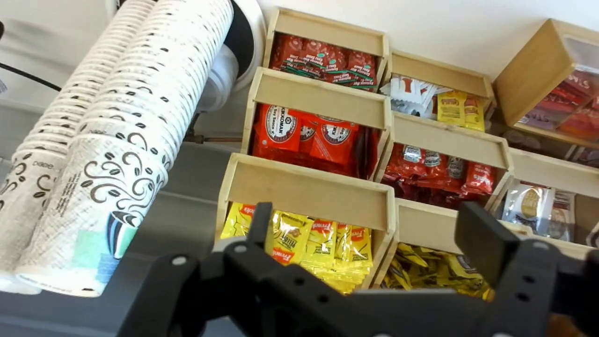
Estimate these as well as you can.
camera depth of the wooden stand located at (x=309, y=189)	33.2 centimeters
depth reading for the spot at pixel (x=105, y=110)	30.4 centimeters
the spot at pixel (x=205, y=32) observed depth	40.2 centimeters
camera depth of the spot at pixel (x=443, y=210)	36.8 centimeters
the wooden stand located at (x=309, y=189) to the spot at pixel (x=357, y=242) dist	7.4 centimeters
the spot at pixel (x=312, y=280) camera depth	9.2 centimeters
proximity winner the spot at pixel (x=458, y=122) vs the spot at pixel (x=357, y=242)	the spot at pixel (x=357, y=242)
